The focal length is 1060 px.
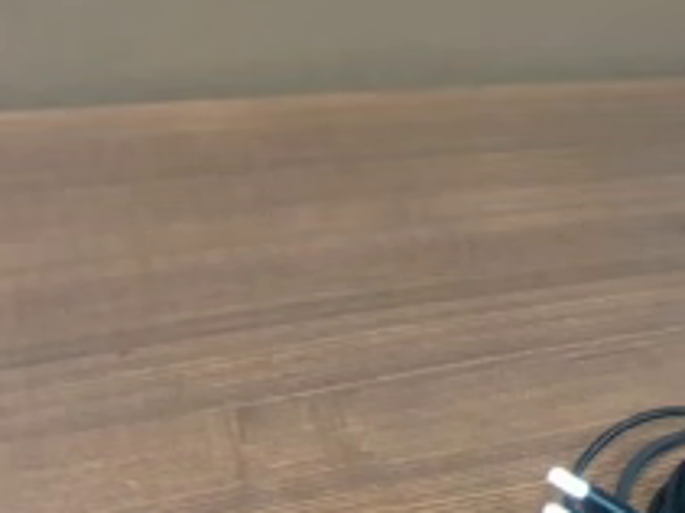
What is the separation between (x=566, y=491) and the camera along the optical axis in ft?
1.103

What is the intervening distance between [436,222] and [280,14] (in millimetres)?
187

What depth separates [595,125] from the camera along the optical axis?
622 millimetres

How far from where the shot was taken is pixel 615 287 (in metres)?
0.467

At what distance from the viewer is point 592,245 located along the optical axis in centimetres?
50.0

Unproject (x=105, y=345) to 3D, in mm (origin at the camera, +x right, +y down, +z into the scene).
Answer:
(-89, 34, 424)

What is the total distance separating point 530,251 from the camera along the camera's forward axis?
49.2cm

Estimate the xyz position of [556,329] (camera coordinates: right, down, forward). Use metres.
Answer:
(0.091, 0.031, 0.438)

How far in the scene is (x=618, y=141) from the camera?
1.971 feet

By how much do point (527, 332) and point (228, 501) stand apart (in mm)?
148

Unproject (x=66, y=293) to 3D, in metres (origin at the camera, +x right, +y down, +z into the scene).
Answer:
(-0.112, 0.015, 0.455)

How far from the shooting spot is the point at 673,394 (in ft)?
1.323

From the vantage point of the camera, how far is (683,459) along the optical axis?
0.373 metres

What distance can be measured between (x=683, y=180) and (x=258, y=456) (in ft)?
1.009

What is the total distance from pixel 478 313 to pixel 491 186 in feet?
0.382

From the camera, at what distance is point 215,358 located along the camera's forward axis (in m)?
0.417
